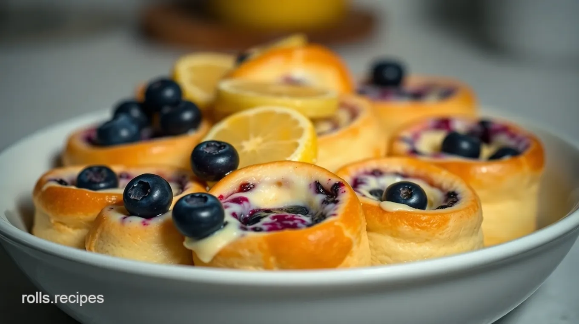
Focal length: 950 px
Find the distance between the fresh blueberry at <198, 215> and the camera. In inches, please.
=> 11.7 inches
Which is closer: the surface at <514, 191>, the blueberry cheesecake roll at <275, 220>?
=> the blueberry cheesecake roll at <275, 220>
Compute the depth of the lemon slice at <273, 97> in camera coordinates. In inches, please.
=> 15.7 inches
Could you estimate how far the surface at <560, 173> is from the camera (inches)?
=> 16.1 inches
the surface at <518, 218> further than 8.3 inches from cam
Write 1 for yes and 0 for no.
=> 1
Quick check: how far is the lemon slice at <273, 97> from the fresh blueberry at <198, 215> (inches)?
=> 4.4 inches
